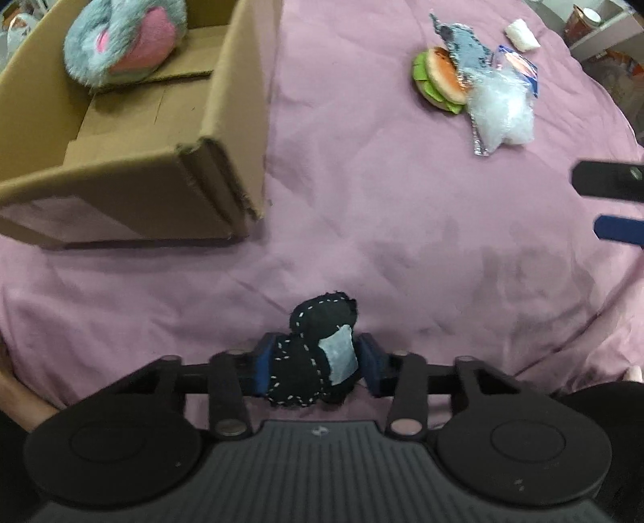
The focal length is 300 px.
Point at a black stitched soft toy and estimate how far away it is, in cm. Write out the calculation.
Location: (314, 364)
Edge pixels: (309, 300), (313, 403)
Size in pixels = √((313 − 309)² + (403 − 300)²) = 103 px
True size ≈ 4.6 cm
Distance = focal length × true size / size in pixels = 300 × 4.6 / 103 = 13.4 cm
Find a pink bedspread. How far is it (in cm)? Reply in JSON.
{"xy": [457, 253], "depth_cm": 15.9}
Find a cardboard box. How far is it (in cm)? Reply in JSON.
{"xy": [164, 157], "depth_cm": 6.2}
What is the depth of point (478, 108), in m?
0.167
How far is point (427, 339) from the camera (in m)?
0.147
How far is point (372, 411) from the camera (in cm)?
13.7
